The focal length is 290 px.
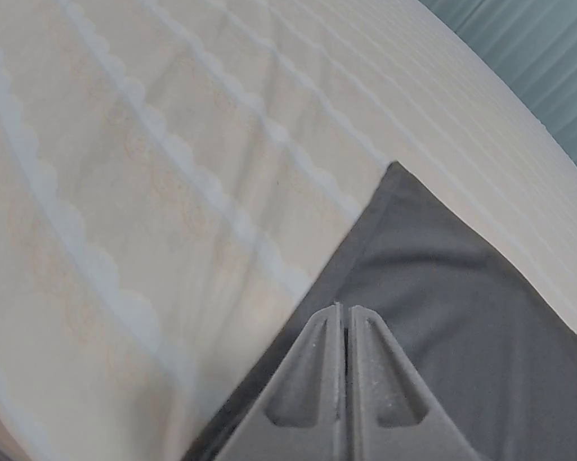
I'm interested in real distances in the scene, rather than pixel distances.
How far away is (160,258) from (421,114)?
1.163 feet

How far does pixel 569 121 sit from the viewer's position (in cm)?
98.1

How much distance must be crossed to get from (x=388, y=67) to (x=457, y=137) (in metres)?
0.149

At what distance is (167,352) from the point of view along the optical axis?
0.443 ft

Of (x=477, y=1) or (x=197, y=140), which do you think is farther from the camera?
(x=477, y=1)

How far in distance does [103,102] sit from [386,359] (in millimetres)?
207

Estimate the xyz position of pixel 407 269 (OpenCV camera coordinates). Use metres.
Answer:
(0.087, 0.031, 0.209)

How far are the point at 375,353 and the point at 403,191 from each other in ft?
0.641

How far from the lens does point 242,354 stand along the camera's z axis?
0.486 feet

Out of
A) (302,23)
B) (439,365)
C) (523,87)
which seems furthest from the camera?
(523,87)

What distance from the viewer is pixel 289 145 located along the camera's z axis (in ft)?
0.720

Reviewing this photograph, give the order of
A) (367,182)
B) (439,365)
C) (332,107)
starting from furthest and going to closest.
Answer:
1. (332,107)
2. (367,182)
3. (439,365)

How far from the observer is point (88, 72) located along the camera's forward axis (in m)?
0.168

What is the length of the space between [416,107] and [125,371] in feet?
1.321

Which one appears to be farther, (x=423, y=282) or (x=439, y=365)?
(x=423, y=282)

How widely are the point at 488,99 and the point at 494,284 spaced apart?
58.9 cm

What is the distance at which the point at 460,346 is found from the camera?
197mm

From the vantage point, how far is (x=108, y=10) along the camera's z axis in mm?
194

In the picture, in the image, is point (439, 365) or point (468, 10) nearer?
point (439, 365)

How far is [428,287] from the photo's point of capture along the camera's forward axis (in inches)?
8.24

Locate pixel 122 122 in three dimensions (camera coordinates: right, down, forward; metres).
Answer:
(-0.108, -0.063, 0.168)

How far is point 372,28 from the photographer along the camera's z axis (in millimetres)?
432

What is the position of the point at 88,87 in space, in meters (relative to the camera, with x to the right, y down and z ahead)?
(-0.138, -0.086, 0.165)
